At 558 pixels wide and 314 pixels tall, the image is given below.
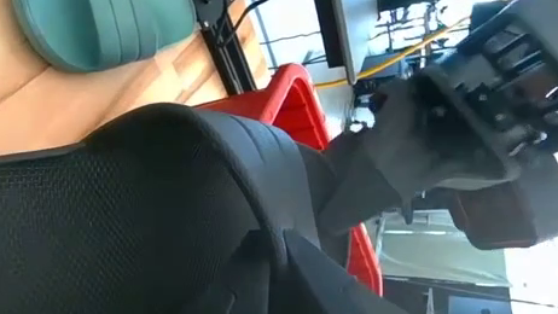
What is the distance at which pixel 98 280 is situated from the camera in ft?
0.407

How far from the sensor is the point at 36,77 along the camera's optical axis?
36.4cm

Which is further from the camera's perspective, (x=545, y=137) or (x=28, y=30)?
(x=28, y=30)

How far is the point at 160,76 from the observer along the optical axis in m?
0.536

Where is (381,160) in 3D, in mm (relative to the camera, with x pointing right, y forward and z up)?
(47, 191, -2)

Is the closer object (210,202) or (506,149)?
(210,202)

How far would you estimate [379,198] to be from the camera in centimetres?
18.8

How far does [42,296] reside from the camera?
0.115 m

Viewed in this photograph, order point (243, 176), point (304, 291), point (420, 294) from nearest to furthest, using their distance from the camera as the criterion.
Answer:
point (304, 291) → point (243, 176) → point (420, 294)

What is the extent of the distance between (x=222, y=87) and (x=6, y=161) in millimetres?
594

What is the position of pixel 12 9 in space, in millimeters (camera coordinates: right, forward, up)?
(-247, 346, 138)

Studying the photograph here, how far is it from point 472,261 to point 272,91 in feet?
18.005

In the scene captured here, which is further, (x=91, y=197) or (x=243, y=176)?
(x=91, y=197)

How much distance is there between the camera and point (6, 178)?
109 millimetres

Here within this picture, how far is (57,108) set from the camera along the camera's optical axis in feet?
1.254

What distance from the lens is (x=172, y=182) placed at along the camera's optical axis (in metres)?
0.133

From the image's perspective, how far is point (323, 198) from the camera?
0.188m

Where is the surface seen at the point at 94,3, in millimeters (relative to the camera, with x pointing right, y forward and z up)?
(-179, 372, 150)

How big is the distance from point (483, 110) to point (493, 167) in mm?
25

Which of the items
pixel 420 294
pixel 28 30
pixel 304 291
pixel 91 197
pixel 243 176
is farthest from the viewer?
pixel 420 294

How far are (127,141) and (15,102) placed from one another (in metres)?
0.294

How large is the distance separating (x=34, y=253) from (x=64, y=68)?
32.1 cm

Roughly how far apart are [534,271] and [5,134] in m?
5.669
